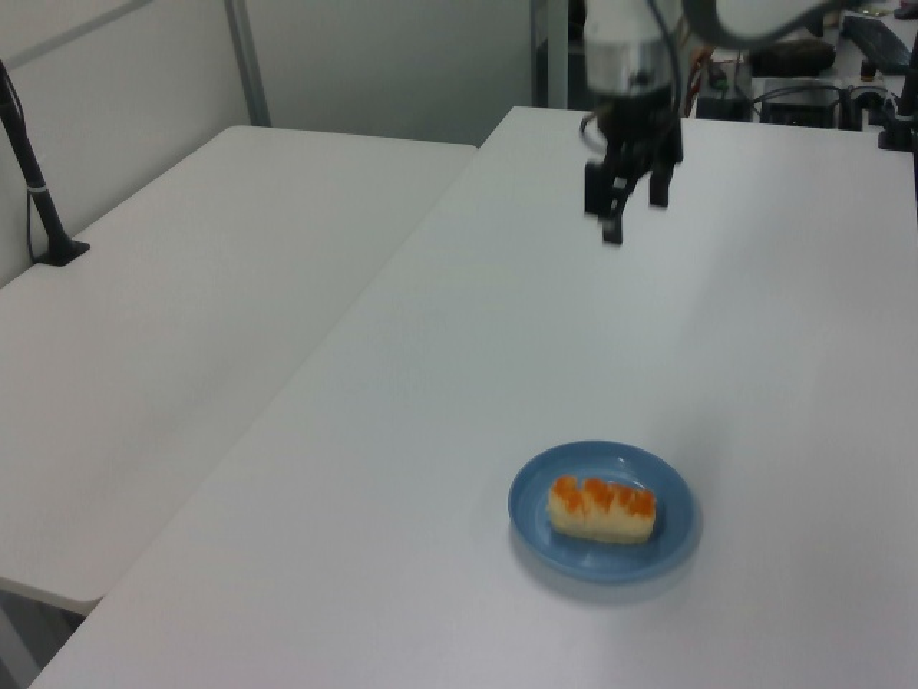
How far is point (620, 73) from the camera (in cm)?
81.8
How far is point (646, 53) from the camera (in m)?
0.803
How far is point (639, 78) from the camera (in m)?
0.815
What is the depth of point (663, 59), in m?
0.813
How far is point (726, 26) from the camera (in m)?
0.702
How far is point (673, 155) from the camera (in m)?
0.956
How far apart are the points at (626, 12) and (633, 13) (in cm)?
0.7
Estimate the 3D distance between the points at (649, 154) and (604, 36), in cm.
14.6
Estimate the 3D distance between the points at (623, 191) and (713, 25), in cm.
21.6
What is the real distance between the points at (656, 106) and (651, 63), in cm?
4.7
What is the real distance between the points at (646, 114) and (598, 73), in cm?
6.0
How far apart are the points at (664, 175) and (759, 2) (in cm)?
28.7
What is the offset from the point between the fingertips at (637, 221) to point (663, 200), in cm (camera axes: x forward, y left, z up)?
1.5, -3.2, 2.6
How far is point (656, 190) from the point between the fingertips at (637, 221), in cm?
4.6
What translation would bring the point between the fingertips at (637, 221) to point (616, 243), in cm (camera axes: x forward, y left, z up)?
-3.0, 2.9, -2.7
